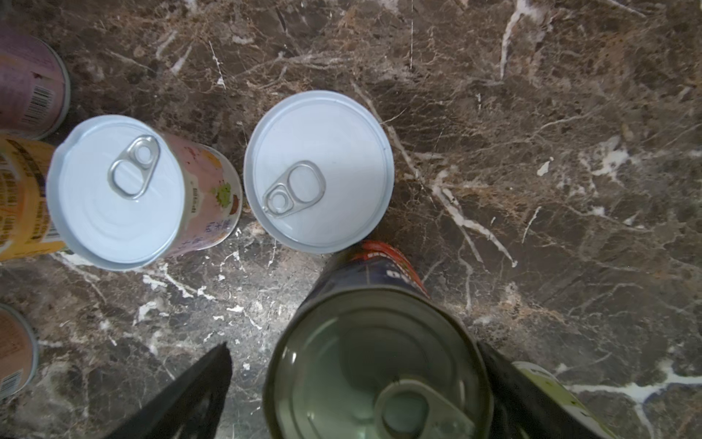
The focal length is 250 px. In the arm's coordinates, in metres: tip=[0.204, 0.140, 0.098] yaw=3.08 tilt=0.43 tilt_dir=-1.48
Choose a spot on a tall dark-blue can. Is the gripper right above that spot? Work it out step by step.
Tall dark-blue can: at (376, 371)
Where the gripper would land: (348, 356)
Error right in the picture ~ 0.010 m
Error up in the picture ~ 0.006 m (measured in the arm's xy plane; from this camera angle, the point appears below the landing spot)
Picture right, in the arm's axes = (cos(yaw), sin(yaw)) = (cos(3.08), sin(3.08)) = (-0.998, 0.062)
Picture up, in the arm's axes = (-sin(yaw), cos(yaw)) = (-0.062, -0.998)
Move = error right * picture right + error up * picture up = 0.010 * (-0.998, 0.062) + 0.006 * (-0.062, -0.998) = (-0.010, -0.005) m
New position = tip + move = (0.204, 0.140) + (-0.010, -0.005) = (0.194, 0.135) m
Length of the move = sqrt((-0.010)**2 + (-0.005)**2) = 0.011 m
Lined up (within 0.02 m)? 0.011 < 0.02, so yes
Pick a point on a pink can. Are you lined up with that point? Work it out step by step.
Pink can: at (118, 189)
Where the gripper would land: (348, 356)
Error right in the picture ~ -0.124 m
Error up in the picture ~ 0.062 m
Picture right, in the arm's axes = (cos(yaw), sin(yaw)) = (cos(3.08), sin(3.08)) = (-0.998, 0.062)
Picture up, in the arm's axes = (-sin(yaw), cos(yaw)) = (-0.062, -0.998)
Move = error right * picture right + error up * picture up = -0.124 * (-0.998, 0.062) + 0.062 * (-0.062, -0.998) = (0.120, -0.070) m
New position = tip + move = (0.204, 0.140) + (0.120, -0.070) = (0.324, 0.070) m
Length of the move = sqrt(0.120**2 + (-0.070)**2) = 0.139 m
Lined up (within 0.02 m)? 0.139 >= 0.02, so no
